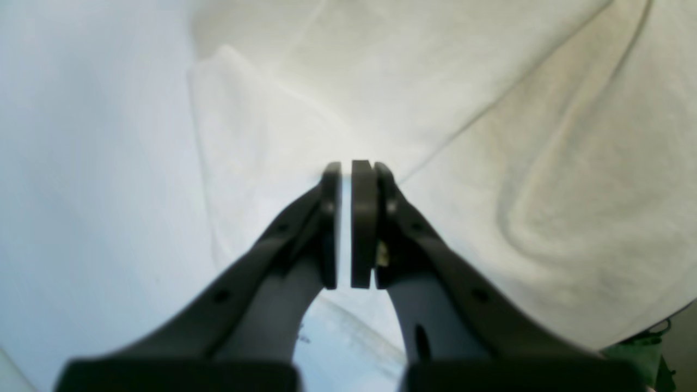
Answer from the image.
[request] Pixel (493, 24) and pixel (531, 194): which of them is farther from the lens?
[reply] pixel (531, 194)
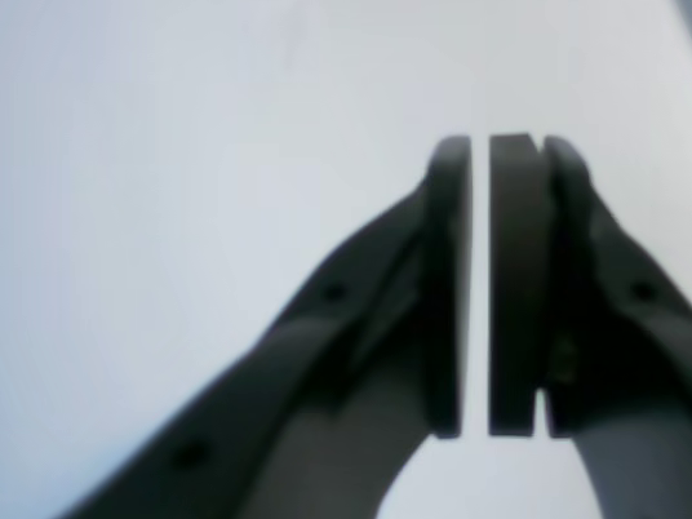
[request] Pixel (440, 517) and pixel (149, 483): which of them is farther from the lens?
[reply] pixel (440, 517)
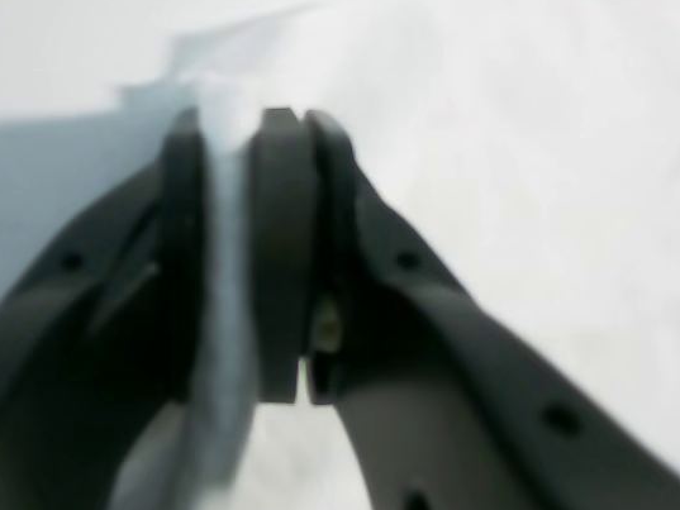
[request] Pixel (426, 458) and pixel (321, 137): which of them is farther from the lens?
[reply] pixel (321, 137)
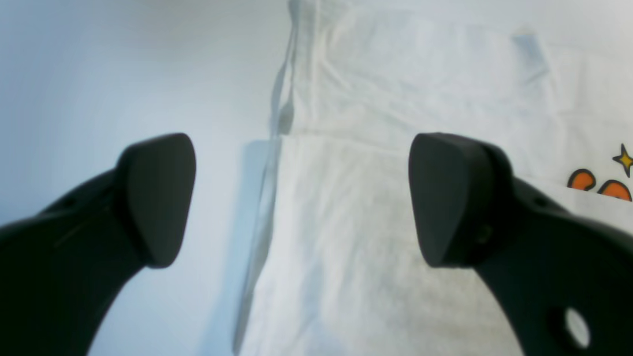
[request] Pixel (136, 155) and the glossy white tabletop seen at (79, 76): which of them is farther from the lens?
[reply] the glossy white tabletop seen at (79, 76)
